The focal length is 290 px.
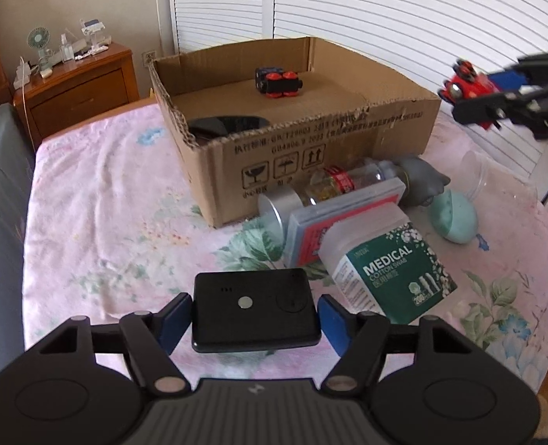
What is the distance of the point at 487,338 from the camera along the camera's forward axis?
0.162 meters

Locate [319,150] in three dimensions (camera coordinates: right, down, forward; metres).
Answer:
(0.034, -0.054, 0.211)

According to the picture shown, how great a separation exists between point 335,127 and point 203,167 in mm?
101

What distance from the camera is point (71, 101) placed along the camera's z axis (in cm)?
79.3

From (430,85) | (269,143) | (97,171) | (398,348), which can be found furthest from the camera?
(430,85)

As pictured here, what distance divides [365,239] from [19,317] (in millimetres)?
465

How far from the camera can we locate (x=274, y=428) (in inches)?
1.74

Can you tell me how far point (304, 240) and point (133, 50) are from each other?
4.911 feet

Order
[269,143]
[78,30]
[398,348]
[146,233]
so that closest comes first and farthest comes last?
[398,348], [269,143], [146,233], [78,30]

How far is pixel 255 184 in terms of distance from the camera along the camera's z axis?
20.4cm

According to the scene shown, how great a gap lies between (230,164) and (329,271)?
3.57 inches

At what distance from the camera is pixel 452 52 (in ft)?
1.323

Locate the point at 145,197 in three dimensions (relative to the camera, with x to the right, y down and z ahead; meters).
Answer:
(-0.115, -0.023, 0.244)

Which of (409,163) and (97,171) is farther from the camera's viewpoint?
(97,171)

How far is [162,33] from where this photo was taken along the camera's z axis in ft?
3.884

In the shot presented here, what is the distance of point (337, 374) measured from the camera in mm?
63

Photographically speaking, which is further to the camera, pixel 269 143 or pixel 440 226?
pixel 440 226

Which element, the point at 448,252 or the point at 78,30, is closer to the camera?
the point at 448,252

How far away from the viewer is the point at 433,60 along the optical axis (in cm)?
44.4

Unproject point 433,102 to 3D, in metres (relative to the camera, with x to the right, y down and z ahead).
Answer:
(0.157, -0.117, 0.237)

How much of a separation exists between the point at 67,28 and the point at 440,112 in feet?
4.727

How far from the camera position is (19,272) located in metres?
0.369

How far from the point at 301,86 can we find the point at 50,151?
34.2cm
